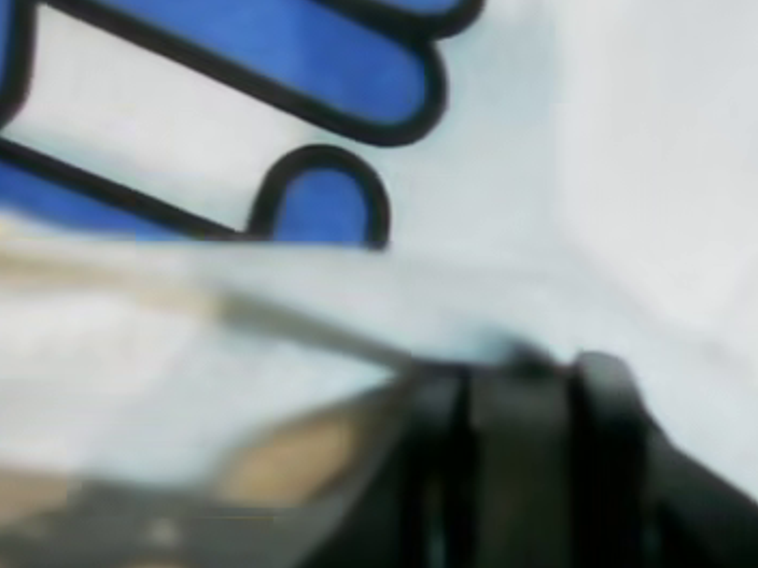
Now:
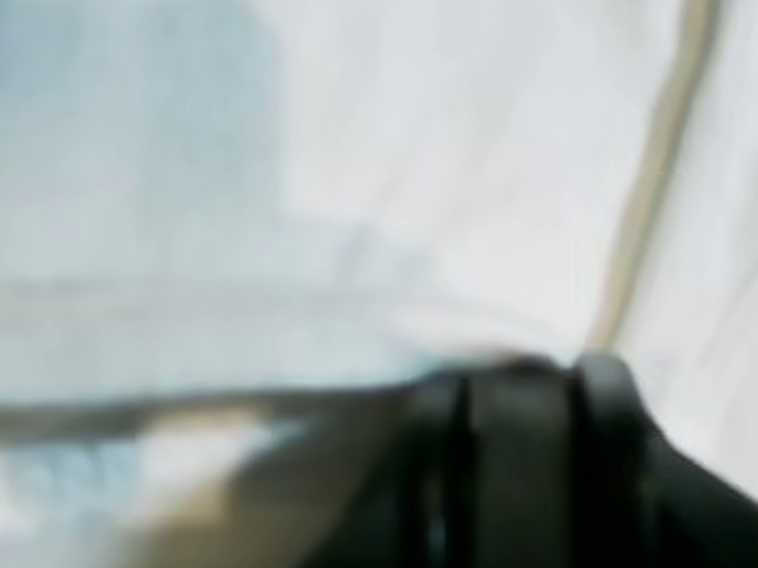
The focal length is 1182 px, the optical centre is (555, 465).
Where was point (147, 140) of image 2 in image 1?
[592, 148]
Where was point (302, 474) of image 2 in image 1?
hidden
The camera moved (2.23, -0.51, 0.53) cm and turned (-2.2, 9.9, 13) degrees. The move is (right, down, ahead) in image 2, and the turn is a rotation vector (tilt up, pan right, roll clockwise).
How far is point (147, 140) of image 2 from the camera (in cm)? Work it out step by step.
Same point in image 1: (592, 148)
Lens distortion: small
With the camera's turn undone = (592, 148) rotated by (2.2, -9.9, -13) degrees = (308, 117)
Shift in x = 308 - 147 = 161 px
Pixels from centre = 308 - 555 = -247 px
Depth = (focal length * move right - pixels from centre * move ahead) / shift = (1182 * 2.23 - (-247) * 0.53) / 161 = (2635.86 - (-130.91)) / 161 = 2766.77 / 161 = 17.2 cm
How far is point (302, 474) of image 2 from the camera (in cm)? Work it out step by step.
Same point in image 1: hidden, so can't triangulate
Depth by eye ~ 15.0 cm
